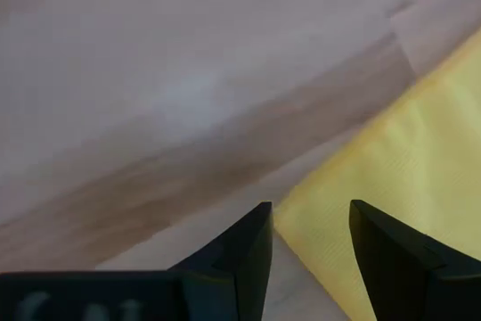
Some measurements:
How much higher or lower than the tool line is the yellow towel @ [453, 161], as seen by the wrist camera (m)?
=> up 0.008
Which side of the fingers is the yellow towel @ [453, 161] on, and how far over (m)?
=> right 0.073
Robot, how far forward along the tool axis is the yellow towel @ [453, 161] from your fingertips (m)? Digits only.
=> 0.036
